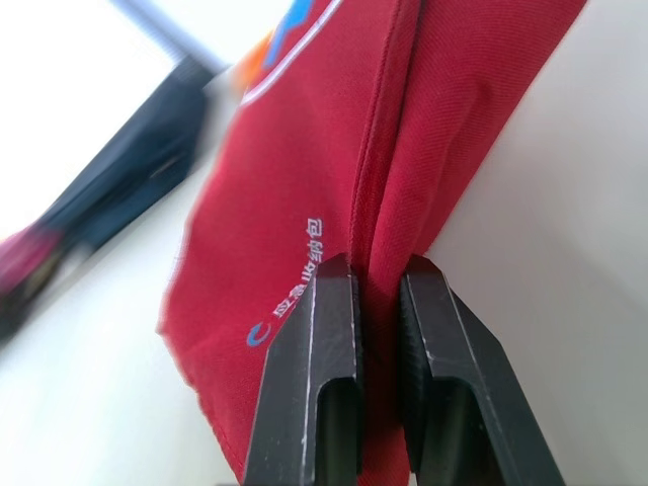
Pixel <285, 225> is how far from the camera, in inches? 5.3 in.
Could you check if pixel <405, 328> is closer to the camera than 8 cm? Yep.
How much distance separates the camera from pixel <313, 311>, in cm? 6.7 cm.
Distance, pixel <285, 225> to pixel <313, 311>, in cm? 7.0 cm.
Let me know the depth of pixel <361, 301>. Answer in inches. 3.0 in.
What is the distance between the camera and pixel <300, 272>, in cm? 12.5 cm.
